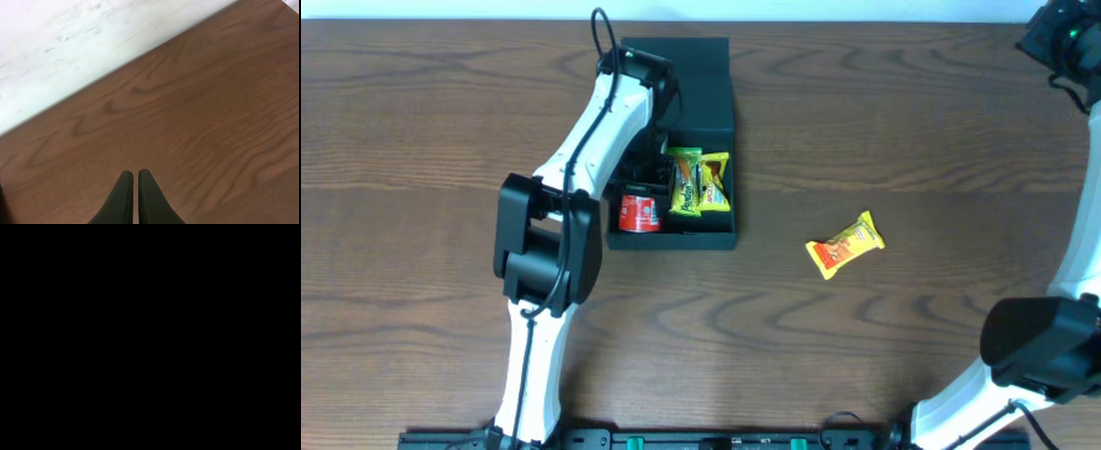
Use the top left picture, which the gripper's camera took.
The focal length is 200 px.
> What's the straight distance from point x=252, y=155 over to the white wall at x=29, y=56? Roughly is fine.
Roughly 46 cm.
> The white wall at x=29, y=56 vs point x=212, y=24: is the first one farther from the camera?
No.
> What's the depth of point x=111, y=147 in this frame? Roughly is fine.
43 cm from the camera.
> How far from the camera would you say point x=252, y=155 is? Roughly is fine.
About 38 cm.
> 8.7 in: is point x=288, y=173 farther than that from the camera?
Yes.
